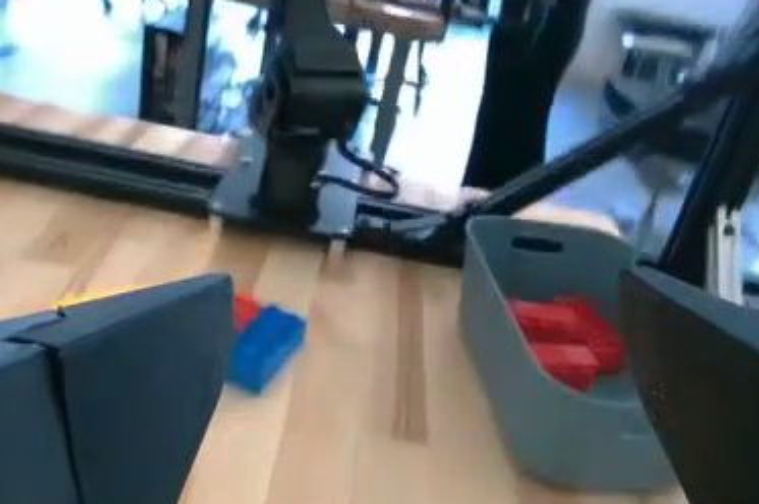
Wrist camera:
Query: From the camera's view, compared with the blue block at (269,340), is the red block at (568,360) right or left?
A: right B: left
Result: A
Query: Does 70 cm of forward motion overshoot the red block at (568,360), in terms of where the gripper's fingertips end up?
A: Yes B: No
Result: A
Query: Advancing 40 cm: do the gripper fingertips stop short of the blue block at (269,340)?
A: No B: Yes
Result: A
